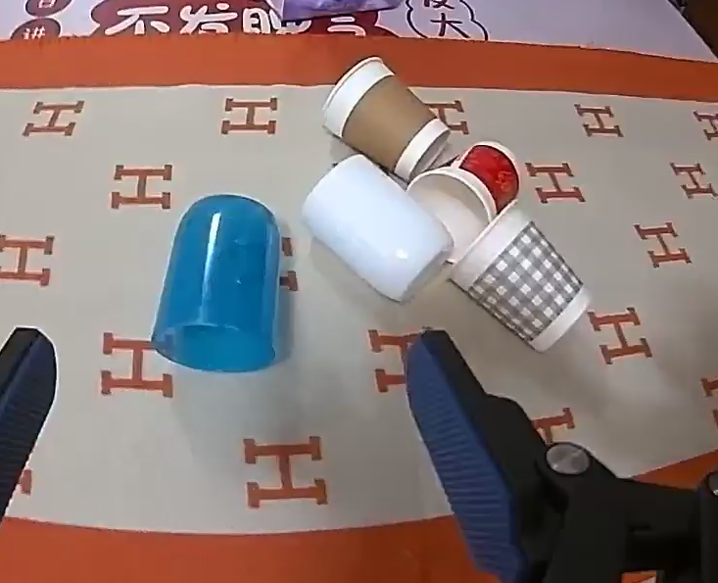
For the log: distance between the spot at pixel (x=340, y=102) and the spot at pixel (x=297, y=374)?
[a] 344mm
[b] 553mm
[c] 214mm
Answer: [c] 214mm
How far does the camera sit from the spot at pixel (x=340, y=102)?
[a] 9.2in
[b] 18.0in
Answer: [b] 18.0in
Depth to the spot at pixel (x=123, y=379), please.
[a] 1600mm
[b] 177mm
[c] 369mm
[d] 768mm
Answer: [c] 369mm
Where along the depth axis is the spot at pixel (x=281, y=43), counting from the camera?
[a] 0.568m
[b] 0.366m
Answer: [a] 0.568m
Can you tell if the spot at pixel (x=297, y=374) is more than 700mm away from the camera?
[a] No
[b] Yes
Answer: [a] No
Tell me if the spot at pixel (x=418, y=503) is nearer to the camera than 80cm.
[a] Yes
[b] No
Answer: [a] Yes
